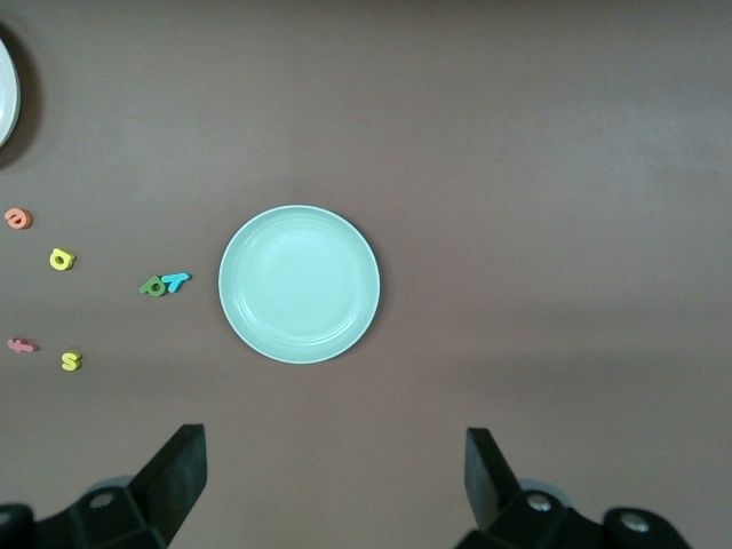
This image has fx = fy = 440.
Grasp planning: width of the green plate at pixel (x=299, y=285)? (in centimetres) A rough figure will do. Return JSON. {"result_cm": 20}
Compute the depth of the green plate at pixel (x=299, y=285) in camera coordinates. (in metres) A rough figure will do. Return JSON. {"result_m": 0.56}
